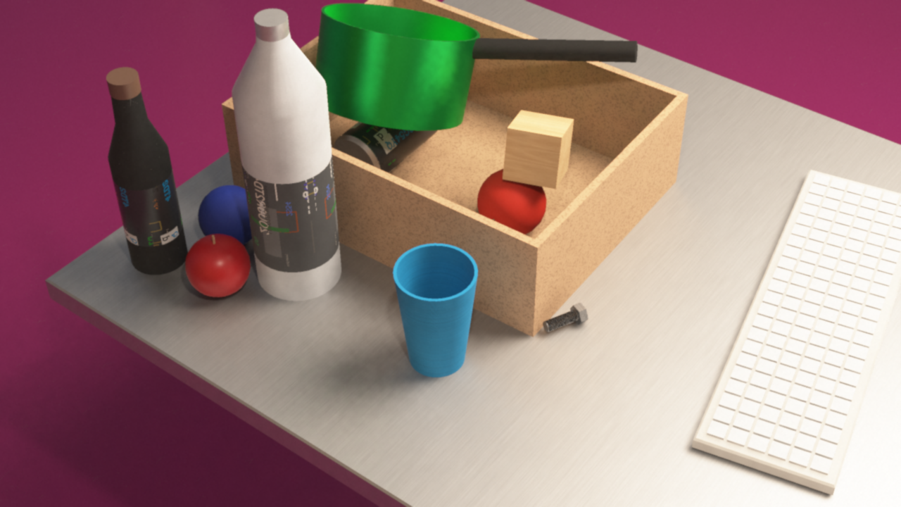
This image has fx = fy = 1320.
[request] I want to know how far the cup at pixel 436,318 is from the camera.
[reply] 121 centimeters
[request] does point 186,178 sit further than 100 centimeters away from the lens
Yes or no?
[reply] Yes
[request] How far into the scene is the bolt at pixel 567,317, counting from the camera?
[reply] 132 centimeters
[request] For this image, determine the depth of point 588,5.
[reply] 293 centimeters
